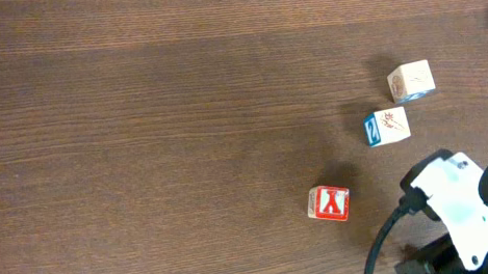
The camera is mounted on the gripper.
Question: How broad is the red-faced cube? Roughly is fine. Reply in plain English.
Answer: Around 4 centimetres across.

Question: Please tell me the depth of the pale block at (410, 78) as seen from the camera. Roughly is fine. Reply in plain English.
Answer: Looks like 33 centimetres.

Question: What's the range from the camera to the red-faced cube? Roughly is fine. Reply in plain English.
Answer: 31 centimetres or so.

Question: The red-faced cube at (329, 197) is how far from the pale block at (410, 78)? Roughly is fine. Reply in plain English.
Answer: Just about 14 centimetres.

